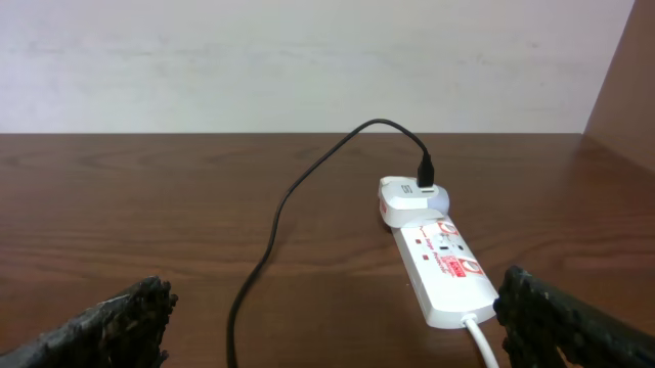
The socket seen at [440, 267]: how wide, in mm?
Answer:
66 mm
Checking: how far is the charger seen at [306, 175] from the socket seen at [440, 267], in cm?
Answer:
23 cm
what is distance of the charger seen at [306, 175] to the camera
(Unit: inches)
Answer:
18 in
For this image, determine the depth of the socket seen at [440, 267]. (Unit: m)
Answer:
0.30 m
